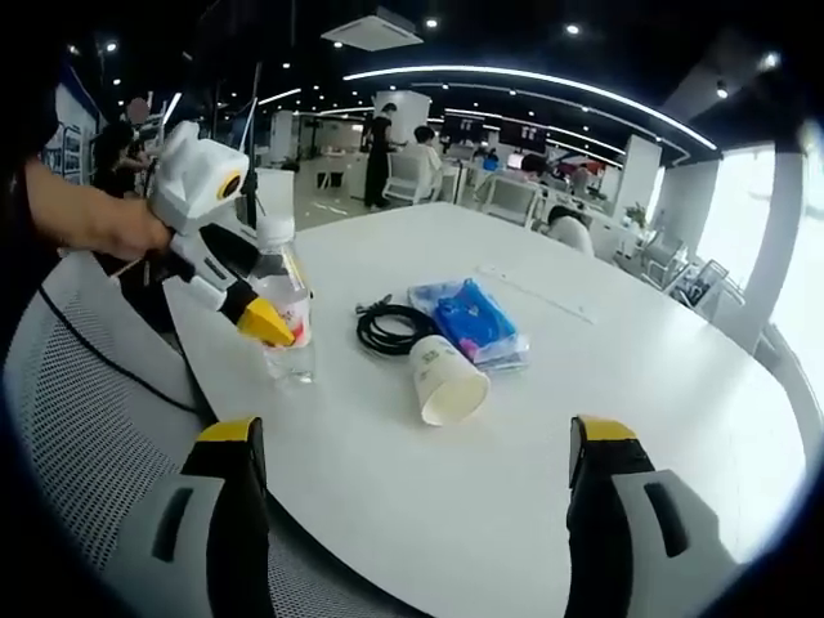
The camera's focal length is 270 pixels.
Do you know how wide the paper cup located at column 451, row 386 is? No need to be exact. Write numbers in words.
Seven centimetres
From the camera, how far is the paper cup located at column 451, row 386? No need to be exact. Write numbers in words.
Twenty-four centimetres
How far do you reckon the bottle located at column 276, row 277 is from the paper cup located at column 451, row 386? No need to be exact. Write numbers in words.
Eighteen centimetres
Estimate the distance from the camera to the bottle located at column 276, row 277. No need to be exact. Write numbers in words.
Twenty centimetres
